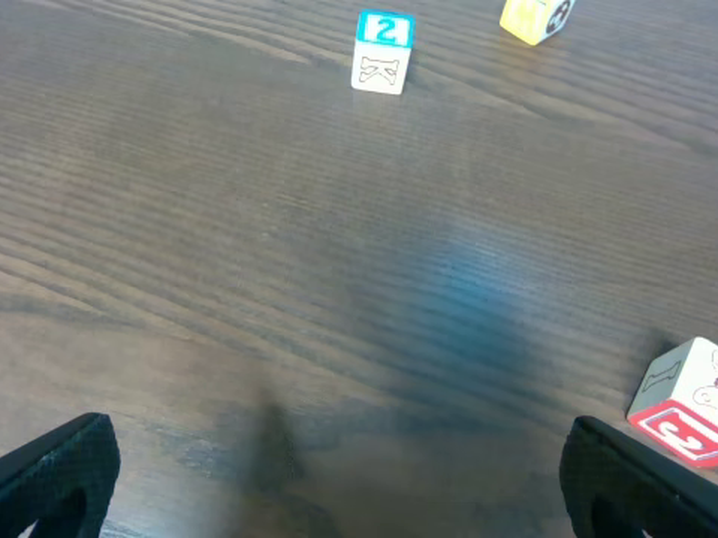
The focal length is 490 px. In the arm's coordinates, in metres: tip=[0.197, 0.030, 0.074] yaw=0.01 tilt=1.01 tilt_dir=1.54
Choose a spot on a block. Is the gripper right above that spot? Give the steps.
Block: at (699, 410)
Where the gripper would land: (315, 495)
Gap right in the image ≈ 0.128 m
Gap up in the image ≈ 0.025 m
Image right, in the arm's axes = (cos(yaw), sin(yaw)) = (cos(0.01), sin(0.01)) = (1.000, 0.010)
Image up, in the arm's axes = (-sin(yaw), cos(yaw)) = (-0.010, 1.000)
Move = gap right × image right + gap up × image up = 0.128 × (1.000, 0.010) + 0.025 × (-0.010, 1.000) = (0.128, 0.026) m
Target = tip + move = (0.197, 0.030) + (0.128, 0.026) = (0.325, 0.056) m
Distance to move = √(0.128² + 0.026²) = 0.131 m
Lined up (within 0.02 m)? 0.131 ≥ 0.02, so no
